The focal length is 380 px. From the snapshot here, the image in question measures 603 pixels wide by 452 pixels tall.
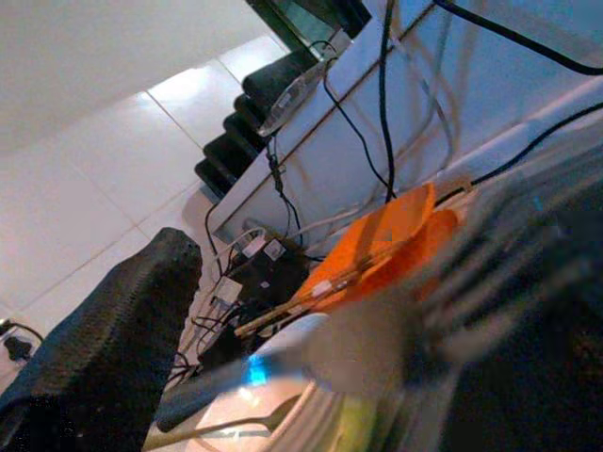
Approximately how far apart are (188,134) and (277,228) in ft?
1.448

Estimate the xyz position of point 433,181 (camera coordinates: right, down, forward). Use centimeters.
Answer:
(17.0, -5.0, 47.7)

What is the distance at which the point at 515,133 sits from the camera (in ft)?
1.284

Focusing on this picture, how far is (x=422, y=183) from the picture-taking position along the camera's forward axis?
19.29 inches

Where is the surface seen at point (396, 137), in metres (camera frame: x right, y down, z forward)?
(0.120, -0.102, 0.468)

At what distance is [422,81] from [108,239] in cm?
75.5

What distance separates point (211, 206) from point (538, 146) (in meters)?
0.795

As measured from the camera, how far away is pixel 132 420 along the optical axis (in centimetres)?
6.4

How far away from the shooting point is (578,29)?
1.022ft

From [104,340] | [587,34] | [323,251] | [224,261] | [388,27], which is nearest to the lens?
[104,340]

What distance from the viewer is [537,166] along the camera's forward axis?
1.267 feet

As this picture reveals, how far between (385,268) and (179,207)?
740mm

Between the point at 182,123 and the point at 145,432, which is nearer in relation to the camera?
the point at 145,432

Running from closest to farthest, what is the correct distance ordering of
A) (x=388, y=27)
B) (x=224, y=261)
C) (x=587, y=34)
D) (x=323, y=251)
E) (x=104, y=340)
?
(x=104, y=340)
(x=587, y=34)
(x=388, y=27)
(x=323, y=251)
(x=224, y=261)

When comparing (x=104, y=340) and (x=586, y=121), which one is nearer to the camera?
(x=104, y=340)

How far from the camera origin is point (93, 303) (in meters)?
0.069

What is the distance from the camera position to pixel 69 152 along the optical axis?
885 millimetres

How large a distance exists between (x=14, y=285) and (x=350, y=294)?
0.727 metres

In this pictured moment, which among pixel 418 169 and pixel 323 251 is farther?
pixel 323 251

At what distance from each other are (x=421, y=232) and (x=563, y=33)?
204mm

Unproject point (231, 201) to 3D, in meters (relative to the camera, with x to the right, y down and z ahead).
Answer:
(-0.152, -0.044, 0.851)

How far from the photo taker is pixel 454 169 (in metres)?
0.450

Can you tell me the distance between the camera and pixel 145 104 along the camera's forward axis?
1.023 m
